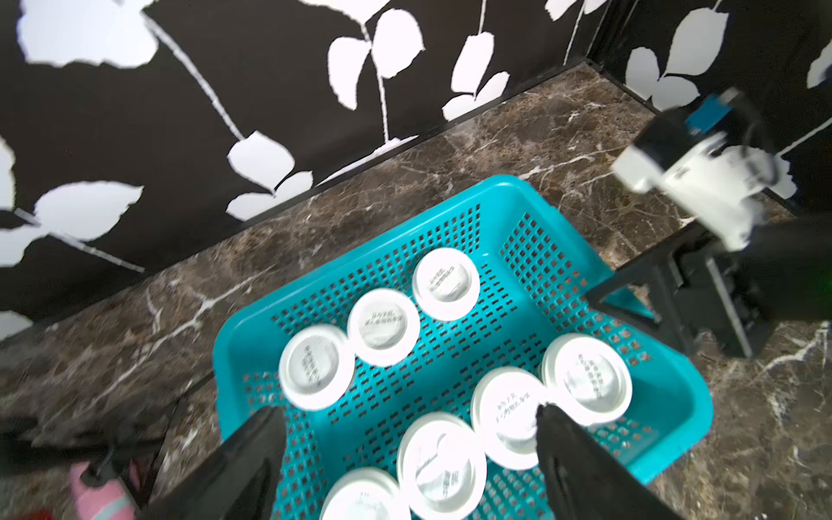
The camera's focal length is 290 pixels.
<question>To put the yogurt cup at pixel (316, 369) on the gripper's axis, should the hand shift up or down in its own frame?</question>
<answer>down</answer>
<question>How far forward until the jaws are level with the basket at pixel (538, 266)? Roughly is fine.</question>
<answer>approx. 22 cm</answer>
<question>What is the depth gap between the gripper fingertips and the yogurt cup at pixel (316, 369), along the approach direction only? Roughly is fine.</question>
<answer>approx. 14 cm</answer>
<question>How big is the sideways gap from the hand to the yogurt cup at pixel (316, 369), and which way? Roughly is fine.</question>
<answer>9 cm left</answer>
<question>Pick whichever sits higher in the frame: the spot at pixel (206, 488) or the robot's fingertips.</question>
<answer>the robot's fingertips</answer>
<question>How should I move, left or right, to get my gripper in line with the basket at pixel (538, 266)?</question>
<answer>right</answer>
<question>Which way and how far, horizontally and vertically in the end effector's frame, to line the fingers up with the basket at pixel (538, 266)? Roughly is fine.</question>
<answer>15 cm right, then 7 cm down</answer>
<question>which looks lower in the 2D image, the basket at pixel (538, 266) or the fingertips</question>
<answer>the fingertips</answer>
